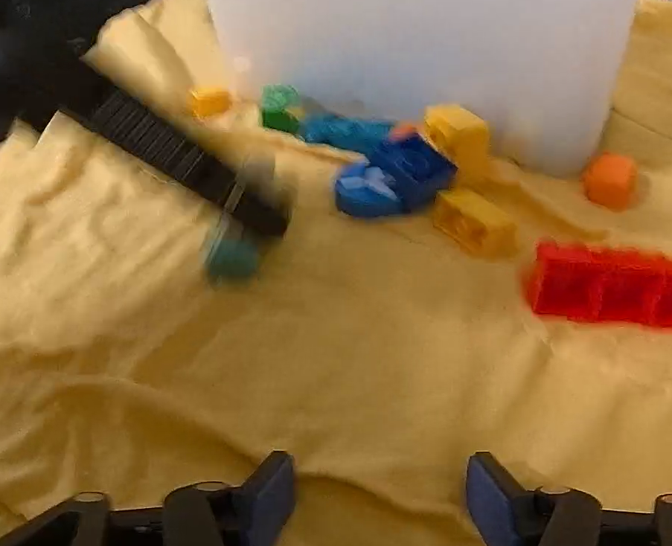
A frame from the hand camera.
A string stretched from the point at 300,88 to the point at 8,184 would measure 189 mm.
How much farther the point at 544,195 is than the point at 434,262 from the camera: 35 mm.
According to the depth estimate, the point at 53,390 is 188 mm from the camera.
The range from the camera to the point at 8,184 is 298 mm.
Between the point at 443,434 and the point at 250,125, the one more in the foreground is the point at 443,434.
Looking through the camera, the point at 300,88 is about 328 mm away.
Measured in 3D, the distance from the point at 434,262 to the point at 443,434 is 81 mm.
